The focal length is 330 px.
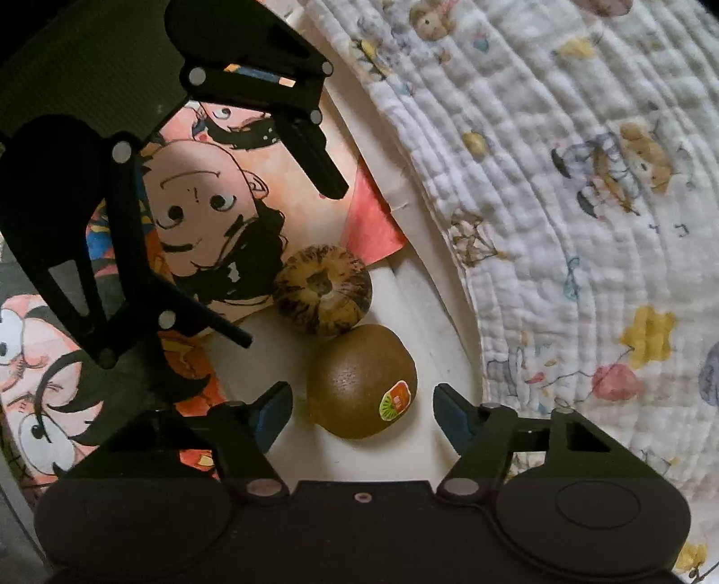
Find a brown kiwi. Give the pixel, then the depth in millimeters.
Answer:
(362, 380), 160 millimeters

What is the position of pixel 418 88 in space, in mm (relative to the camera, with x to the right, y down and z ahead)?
(30, -121, 154)

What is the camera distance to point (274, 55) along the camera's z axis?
0.107 m

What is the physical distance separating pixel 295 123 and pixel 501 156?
9.8 centimetres

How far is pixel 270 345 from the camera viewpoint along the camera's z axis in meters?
0.182

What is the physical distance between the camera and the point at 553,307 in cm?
14.6

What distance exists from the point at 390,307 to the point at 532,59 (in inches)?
7.12

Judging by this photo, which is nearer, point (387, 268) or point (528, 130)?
point (528, 130)

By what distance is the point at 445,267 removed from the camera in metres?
0.207

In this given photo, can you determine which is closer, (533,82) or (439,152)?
(533,82)

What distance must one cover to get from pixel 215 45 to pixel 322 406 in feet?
0.555

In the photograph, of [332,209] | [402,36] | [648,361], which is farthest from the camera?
[332,209]

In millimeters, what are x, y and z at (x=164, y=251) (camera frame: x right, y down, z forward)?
(-108, -32, 158)

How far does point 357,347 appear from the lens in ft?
0.552

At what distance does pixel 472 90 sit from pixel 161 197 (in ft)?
0.589

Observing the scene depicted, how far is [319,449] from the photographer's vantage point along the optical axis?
0.592ft

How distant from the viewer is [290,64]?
0.115 m

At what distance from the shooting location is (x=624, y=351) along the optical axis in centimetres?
12.2
